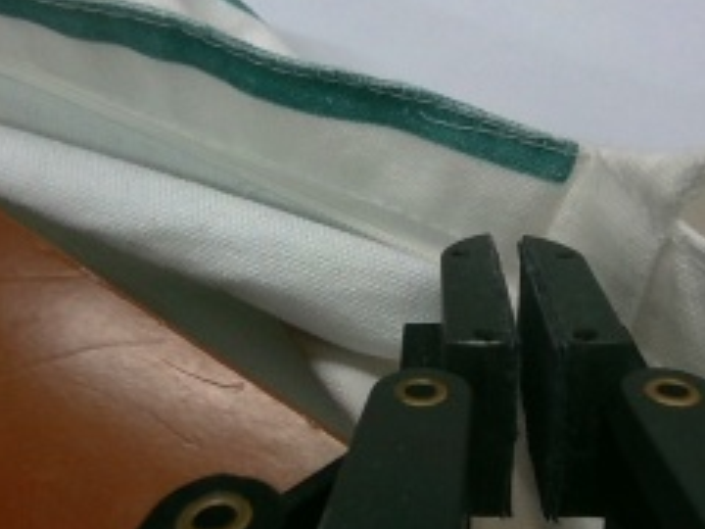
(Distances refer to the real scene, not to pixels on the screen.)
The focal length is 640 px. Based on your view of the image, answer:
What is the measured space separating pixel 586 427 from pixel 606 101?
0.130 meters

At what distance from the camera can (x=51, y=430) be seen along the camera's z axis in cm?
14.4

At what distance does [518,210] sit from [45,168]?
0.107 m

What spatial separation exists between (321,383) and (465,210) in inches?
2.15

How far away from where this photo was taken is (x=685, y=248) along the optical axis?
124 millimetres

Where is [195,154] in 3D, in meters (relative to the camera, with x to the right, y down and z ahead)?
(-0.040, -0.029, 0.176)

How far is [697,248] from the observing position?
123 mm

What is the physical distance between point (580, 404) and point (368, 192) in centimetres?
9.9

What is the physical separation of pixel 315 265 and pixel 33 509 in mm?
72

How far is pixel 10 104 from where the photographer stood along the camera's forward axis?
187mm

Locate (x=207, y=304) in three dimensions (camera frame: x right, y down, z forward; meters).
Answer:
(-0.033, 0.009, 0.155)

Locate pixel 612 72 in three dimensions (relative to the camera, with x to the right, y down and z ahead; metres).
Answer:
(0.079, -0.058, 0.182)

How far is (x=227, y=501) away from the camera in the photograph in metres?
0.061

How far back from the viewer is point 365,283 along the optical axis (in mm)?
125

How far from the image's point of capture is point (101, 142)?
0.179 metres

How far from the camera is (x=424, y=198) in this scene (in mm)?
159

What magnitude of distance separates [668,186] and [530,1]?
10.5 cm

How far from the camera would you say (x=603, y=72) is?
18.3 cm
